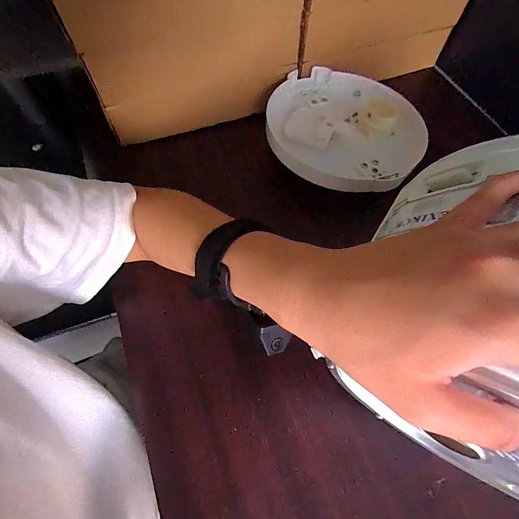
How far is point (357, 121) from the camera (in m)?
0.39
